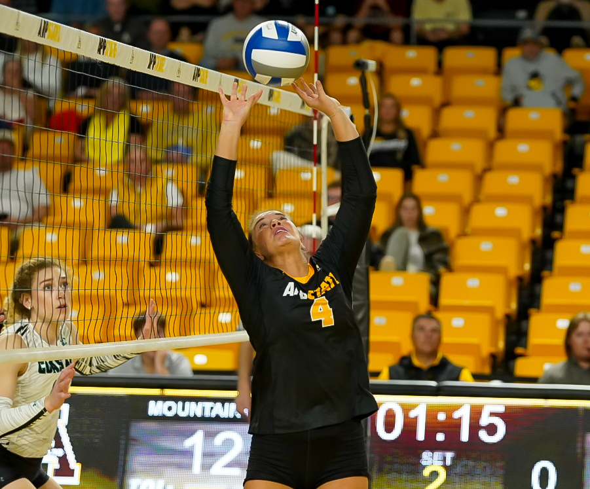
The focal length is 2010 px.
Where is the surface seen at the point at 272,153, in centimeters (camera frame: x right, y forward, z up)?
(-21, 1812, 82)

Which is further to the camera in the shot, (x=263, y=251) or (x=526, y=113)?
(x=526, y=113)

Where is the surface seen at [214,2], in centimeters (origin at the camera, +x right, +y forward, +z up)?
(-106, 2644, 319)

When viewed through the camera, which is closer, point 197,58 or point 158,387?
point 158,387

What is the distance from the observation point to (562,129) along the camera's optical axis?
842 inches

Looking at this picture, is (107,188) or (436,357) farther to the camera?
(107,188)

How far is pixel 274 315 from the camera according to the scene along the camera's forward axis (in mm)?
7820

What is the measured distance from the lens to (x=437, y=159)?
20.9 metres

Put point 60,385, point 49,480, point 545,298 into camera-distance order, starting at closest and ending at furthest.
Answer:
point 60,385, point 49,480, point 545,298

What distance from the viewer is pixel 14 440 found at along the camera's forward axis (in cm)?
855

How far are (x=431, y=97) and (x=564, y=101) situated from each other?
5.04 feet

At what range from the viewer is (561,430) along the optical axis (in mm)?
11039

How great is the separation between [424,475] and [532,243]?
8.55 meters

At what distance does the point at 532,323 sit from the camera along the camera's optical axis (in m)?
16.6

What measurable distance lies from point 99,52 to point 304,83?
947mm

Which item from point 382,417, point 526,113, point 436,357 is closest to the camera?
point 382,417

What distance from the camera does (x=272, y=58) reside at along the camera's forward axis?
985cm

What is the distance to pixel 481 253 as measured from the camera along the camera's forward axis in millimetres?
18297

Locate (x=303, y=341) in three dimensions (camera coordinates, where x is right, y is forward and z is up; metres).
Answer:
(0.03, 7.76, -0.37)

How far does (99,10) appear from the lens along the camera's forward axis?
26.2 meters

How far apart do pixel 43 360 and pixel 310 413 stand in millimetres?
1254

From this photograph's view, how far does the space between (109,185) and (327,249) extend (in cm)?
1155

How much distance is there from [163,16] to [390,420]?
1521 centimetres
